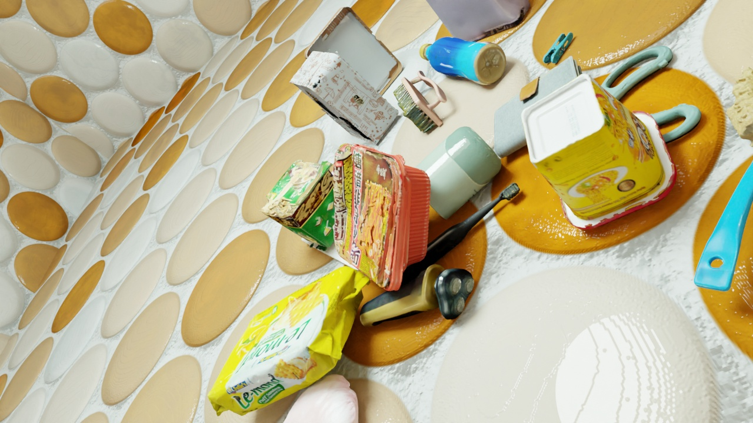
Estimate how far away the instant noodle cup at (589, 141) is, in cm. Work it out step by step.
Endpoints: (561, 86), (636, 210)
True size ≈ 14.5 cm
Size in the image = √((636 - 561)² + (210 - 86)²) = 145 px
Focal length ≈ 540 px
Distance = focal length · true size / size in the image = 540 · 14.5 / 145 = 54.0 cm
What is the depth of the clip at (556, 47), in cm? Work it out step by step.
Endpoints: (571, 32), (547, 63)
True size ≈ 5.8 cm
Size in the image = √((571 - 547)² + (63 - 32)²) = 39 px
Distance = focal length · true size / size in the image = 540 · 5.8 / 39 = 80.3 cm
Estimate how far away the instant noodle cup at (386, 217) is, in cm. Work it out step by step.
Endpoints: (382, 151), (383, 288)
True size ≈ 17.6 cm
Size in the image = √((383 - 382)² + (288 - 151)²) = 137 px
Distance = focal length · true size / size in the image = 540 · 17.6 / 137 = 69.4 cm
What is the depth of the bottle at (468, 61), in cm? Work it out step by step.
Endpoints: (419, 53), (505, 66)
True size ≈ 14.9 cm
Size in the image = √((505 - 419)² + (66 - 53)²) = 87 px
Distance = focal length · true size / size in the image = 540 · 14.9 / 87 = 92.5 cm
